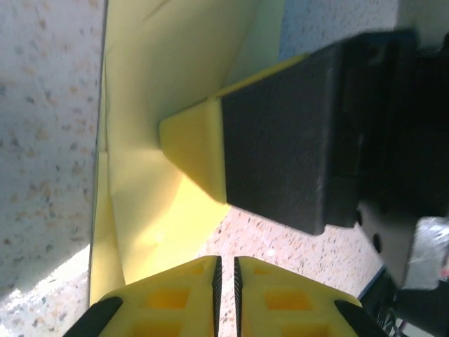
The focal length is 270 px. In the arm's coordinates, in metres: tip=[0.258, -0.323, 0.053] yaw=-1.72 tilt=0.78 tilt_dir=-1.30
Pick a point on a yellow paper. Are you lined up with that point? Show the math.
Yellow paper: pixel (172, 50)
Where the gripper would land, going straight down: (165, 230)
Error right in the picture ≈ 0.006 m
Error up in the picture ≈ 0.078 m
Picture right, in the arm's axes = (cos(yaw), sin(yaw)) = (cos(-1.72), sin(-1.72)) = (-0.149, -0.989)
Picture up, in the arm's axes = (-sin(yaw), cos(yaw)) = (0.989, -0.149)
Move = error right * picture right + error up * picture up = 0.006 * (-0.149, -0.989) + 0.078 * (0.989, -0.149) = (0.076, -0.018) m
Goal = tip + move = (0.258, -0.323) + (0.076, -0.018) = (0.334, -0.341) m
Distance to move = sqrt(0.076^2 + (-0.018)^2) = 0.078 m
Lined up (within 0.02 m)? 0.078 >= 0.02, so no
